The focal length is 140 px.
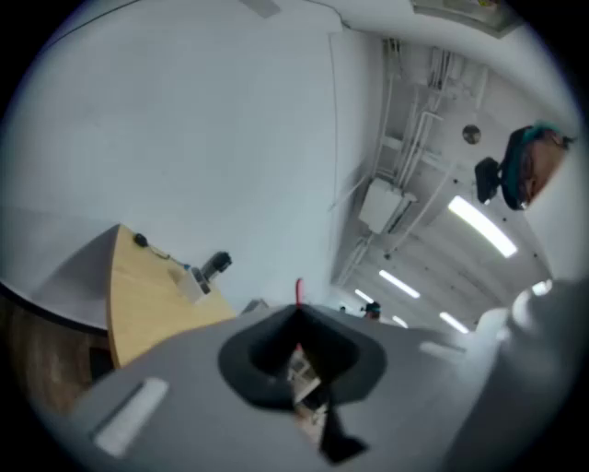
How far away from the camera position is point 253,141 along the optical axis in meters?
0.562

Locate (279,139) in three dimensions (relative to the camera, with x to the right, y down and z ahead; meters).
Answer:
(-0.091, -0.522, 0.658)

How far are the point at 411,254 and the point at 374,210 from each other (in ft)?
6.014

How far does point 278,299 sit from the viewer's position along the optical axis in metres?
2.035

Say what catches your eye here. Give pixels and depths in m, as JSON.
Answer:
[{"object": "box", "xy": [193, 284], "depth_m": 0.424}]

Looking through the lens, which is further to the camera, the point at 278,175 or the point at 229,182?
the point at 278,175

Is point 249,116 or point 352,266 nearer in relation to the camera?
point 249,116

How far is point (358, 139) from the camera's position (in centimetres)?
133.1

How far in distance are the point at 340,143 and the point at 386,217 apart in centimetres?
155.2

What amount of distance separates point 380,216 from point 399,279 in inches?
112.37

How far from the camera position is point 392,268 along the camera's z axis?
11.772 feet

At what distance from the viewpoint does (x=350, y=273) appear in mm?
4819

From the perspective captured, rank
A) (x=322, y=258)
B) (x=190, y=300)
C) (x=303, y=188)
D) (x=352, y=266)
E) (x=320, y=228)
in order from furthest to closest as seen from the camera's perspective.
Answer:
(x=352, y=266) → (x=322, y=258) → (x=320, y=228) → (x=303, y=188) → (x=190, y=300)

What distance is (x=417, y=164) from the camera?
4.785 feet

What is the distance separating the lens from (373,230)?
8.208 feet

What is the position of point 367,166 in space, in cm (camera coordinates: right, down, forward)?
(112.3, -110.2, 191.1)

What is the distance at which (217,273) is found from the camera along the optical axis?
69.9 centimetres

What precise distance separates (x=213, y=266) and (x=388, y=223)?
2658mm
